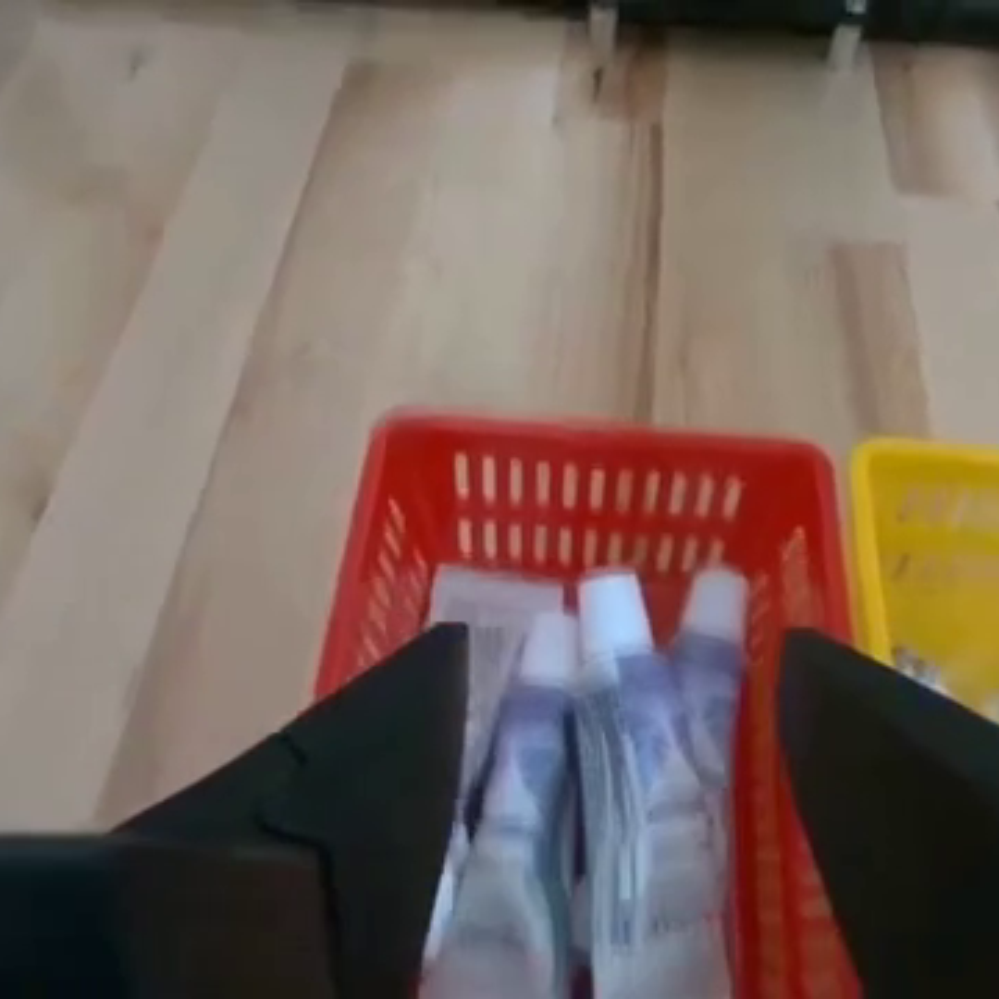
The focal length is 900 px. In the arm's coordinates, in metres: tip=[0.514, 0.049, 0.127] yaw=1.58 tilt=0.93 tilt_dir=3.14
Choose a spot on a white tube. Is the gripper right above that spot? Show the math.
White tube: at (647, 820)
Spot straight below the gripper: (596, 845)
Gap right in the image ~ 0.011 m
Gap up in the image ~ 0.004 m
Image right, in the arm's axes = (cos(yaw), sin(yaw)) = (cos(1.58), sin(1.58)) = (-0.009, 1.000)
Image up, in the arm's axes = (-sin(yaw), cos(yaw)) = (-1.000, -0.009)
Move = gap right * image right + gap up * image up = 0.011 * (-0.009, 1.000) + 0.004 * (-1.000, -0.009) = (-0.004, 0.011) m
Goal = tip + move = (0.514, 0.049) + (-0.004, 0.011) = (0.510, 0.060) m
Length of the move = sqrt((-0.004)**2 + 0.011**2) = 0.012 m
Lined up (within 0.02 m)? 0.012 < 0.02, so yes
